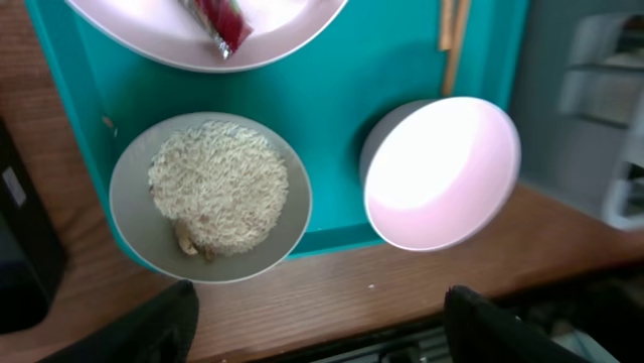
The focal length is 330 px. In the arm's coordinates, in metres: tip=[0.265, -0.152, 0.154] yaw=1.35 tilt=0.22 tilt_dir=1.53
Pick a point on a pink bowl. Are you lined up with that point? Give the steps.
Pink bowl: pixel (441, 155)
Spot straight below the gripper: (277, 148)
Gap right in the image ≈ 0.131 m
Gap up in the image ≈ -0.016 m
Image right, in the arm's axes = (cos(yaw), sin(yaw)) = (cos(1.35), sin(1.35)) = (0.219, 0.976)
Image up, in the arm's axes = (-sin(yaw), cos(yaw)) = (-0.976, 0.219)
Move = gap right · image right + gap up · image up = 0.131 · (0.219, 0.976) + (-0.016) · (-0.976, 0.219) = (0.044, 0.124) m
Goal = tip + move = (0.265, -0.152) + (0.044, 0.124) = (0.309, -0.028) m
Distance to move = √(0.044² + 0.124²) = 0.132 m
Lined up (within 0.02 m)? 0.132 ≥ 0.02, so no
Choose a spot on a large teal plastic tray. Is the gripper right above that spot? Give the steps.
Large teal plastic tray: pixel (367, 69)
Spot straight below the gripper: (277, 148)
Gap right in the image ≈ 0.068 m
Gap up in the image ≈ 0.049 m
Image right, in the arm's axes = (cos(yaw), sin(yaw)) = (cos(1.35), sin(1.35)) = (0.219, 0.976)
Image up, in the arm's axes = (-sin(yaw), cos(yaw)) = (-0.976, 0.219)
Move = gap right · image right + gap up · image up = 0.068 · (0.219, 0.976) + 0.049 · (-0.976, 0.219) = (-0.033, 0.077) m
Goal = tip + move = (0.265, -0.152) + (-0.033, 0.077) = (0.232, -0.075) m
Distance to move = √((-0.033)² + 0.077²) = 0.084 m
Lined up (within 0.02 m)? 0.084 ≥ 0.02, so no
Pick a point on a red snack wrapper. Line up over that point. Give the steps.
Red snack wrapper: pixel (217, 15)
Spot straight below the gripper: (277, 148)
Gap right in the image ≈ -0.028 m
Gap up in the image ≈ 0.080 m
Image right, in the arm's axes = (cos(yaw), sin(yaw)) = (cos(1.35), sin(1.35)) = (0.219, 0.976)
Image up, in the arm's axes = (-sin(yaw), cos(yaw)) = (-0.976, 0.219)
Move = gap right · image right + gap up · image up = -0.028 · (0.219, 0.976) + 0.080 · (-0.976, 0.219) = (-0.084, -0.010) m
Goal = tip + move = (0.265, -0.152) + (-0.084, -0.010) = (0.181, -0.162) m
Distance to move = √((-0.084)² + (-0.010)²) = 0.085 m
Lined up before the move (within 0.02 m)? 0.085 ≥ 0.02, so no
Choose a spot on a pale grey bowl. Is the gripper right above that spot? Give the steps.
Pale grey bowl: pixel (144, 227)
Spot straight below the gripper: (277, 148)
Gap right in the image ≈ -0.090 m
Gap up in the image ≈ -0.046 m
Image right, in the arm's axes = (cos(yaw), sin(yaw)) = (cos(1.35), sin(1.35)) = (0.219, 0.976)
Image up, in the arm's axes = (-sin(yaw), cos(yaw)) = (-0.976, 0.219)
Move = gap right · image right + gap up · image up = -0.090 · (0.219, 0.976) + (-0.046) · (-0.976, 0.219) = (0.025, -0.098) m
Goal = tip + move = (0.265, -0.152) + (0.025, -0.098) = (0.290, -0.250) m
Distance to move = √(0.025² + (-0.098)²) = 0.101 m
Lined up (within 0.02 m)? 0.101 ≥ 0.02, so no
